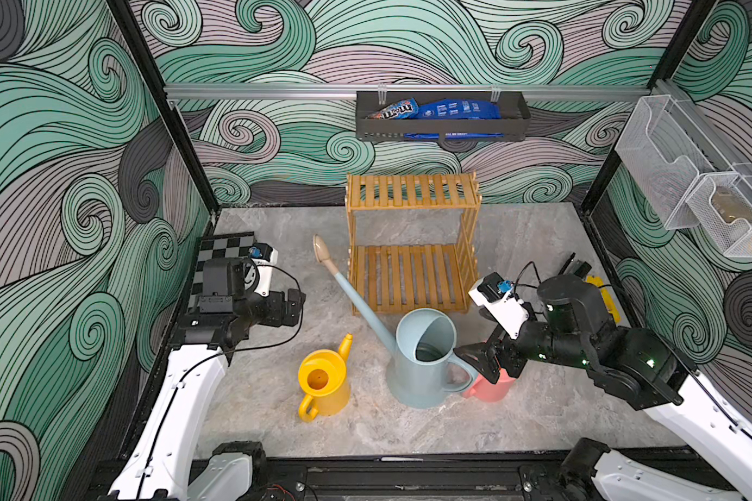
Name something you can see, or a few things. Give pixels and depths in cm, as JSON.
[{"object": "small yellow watering can", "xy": [324, 386], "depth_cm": 75.9}, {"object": "black grey chessboard", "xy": [236, 246], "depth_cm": 108.8}, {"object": "blue snack packet", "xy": [488, 109], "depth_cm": 94.0}]
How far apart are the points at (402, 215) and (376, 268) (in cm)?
22.2
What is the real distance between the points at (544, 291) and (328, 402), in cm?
52.5
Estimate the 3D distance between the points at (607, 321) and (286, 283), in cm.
78.0
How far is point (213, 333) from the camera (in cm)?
53.2
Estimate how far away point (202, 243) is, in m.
1.09
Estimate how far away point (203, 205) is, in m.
1.24
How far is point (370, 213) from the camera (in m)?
1.21
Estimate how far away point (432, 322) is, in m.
0.74
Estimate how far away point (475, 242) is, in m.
1.15
